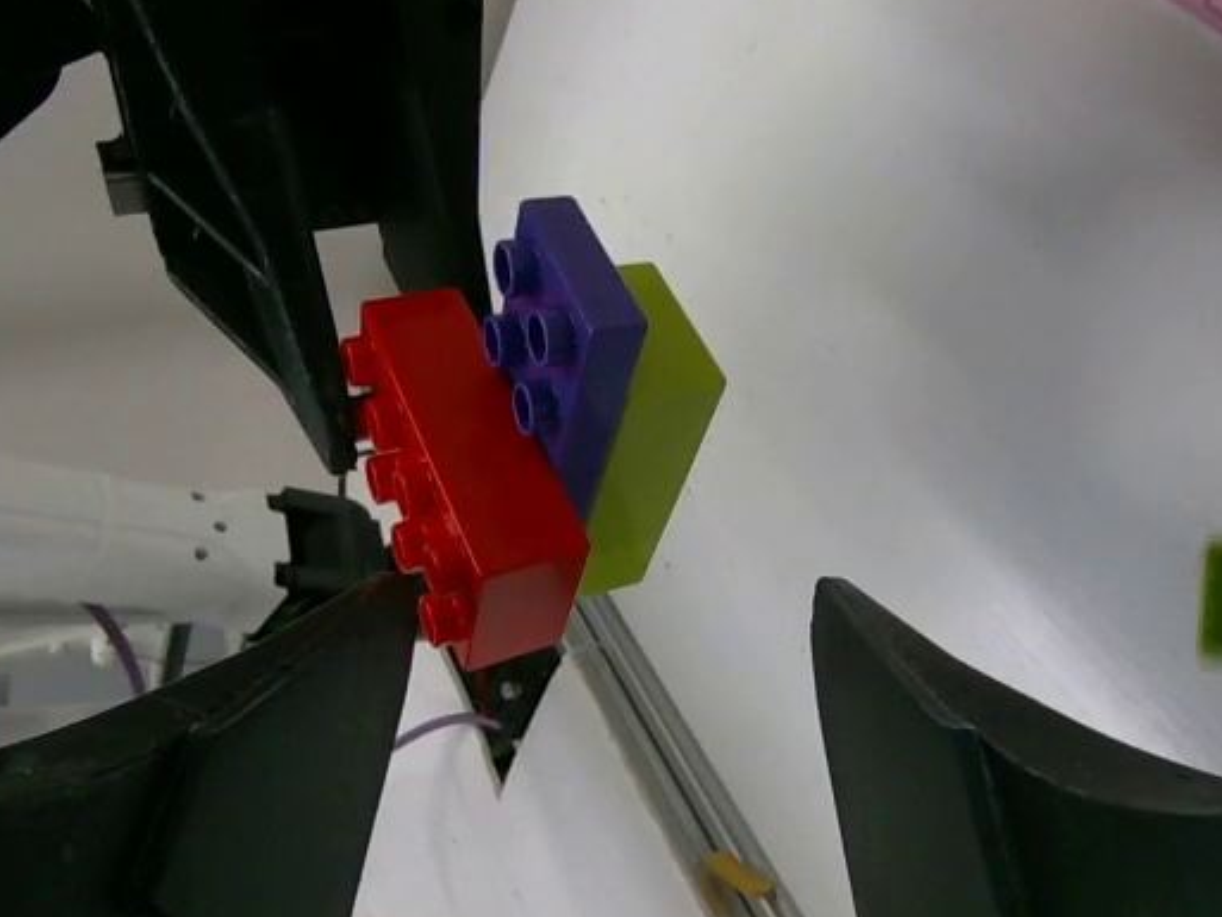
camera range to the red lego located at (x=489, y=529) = 5.7 inches.
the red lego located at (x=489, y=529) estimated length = 2.7 inches.
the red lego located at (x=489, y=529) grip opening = 1.1 inches.
